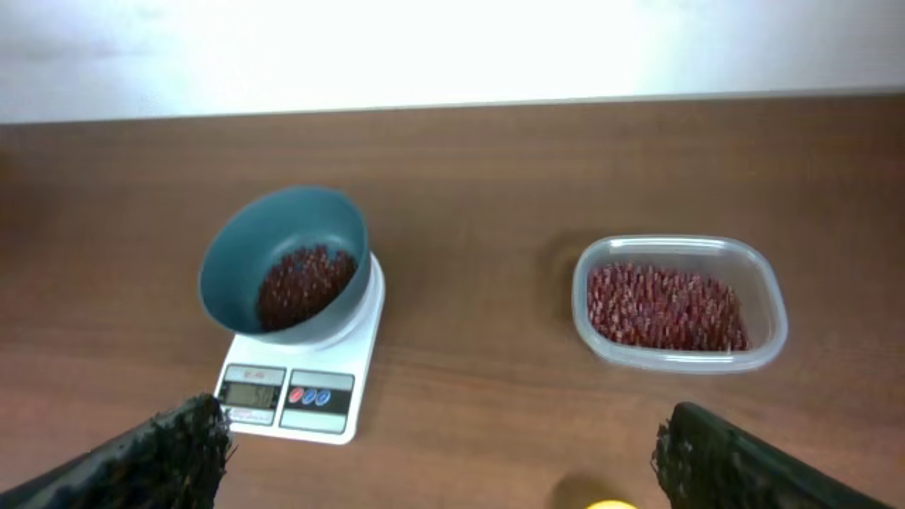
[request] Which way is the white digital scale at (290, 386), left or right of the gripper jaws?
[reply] Left
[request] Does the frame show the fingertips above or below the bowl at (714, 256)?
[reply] Below
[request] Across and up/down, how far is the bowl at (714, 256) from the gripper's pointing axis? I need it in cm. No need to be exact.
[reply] Right by 23 cm, down by 10 cm
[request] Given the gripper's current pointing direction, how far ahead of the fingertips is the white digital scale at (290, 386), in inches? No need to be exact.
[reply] ~11 in
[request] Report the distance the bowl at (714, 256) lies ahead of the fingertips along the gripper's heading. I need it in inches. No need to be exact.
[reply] ~12 in
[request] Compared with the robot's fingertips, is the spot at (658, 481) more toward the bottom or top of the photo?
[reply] Bottom
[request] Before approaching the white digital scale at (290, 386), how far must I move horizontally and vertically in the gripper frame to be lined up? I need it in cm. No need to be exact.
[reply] Left by 16 cm, down by 23 cm
